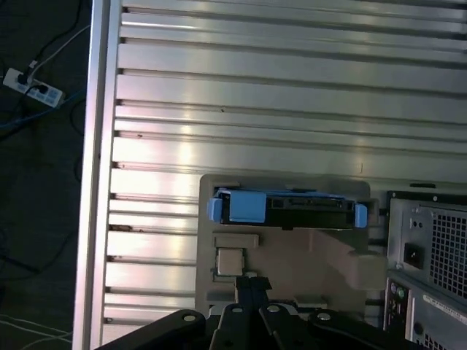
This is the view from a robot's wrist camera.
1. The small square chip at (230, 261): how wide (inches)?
1.3 in wide.
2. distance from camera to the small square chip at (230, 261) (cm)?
Maybe 35.3 cm.
